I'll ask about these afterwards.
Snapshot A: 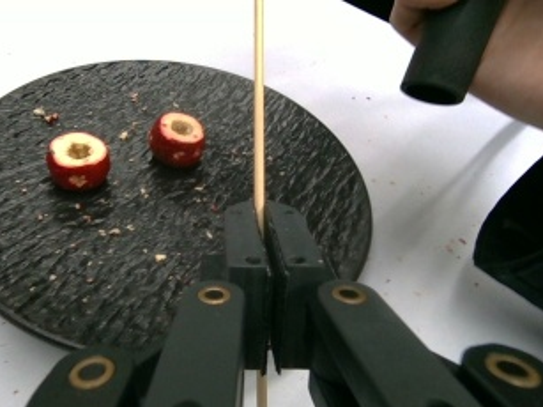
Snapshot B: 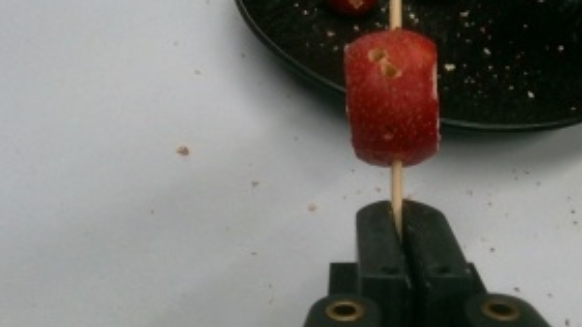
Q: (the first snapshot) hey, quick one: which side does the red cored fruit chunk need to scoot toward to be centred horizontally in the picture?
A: right
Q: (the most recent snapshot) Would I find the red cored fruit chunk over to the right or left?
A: right
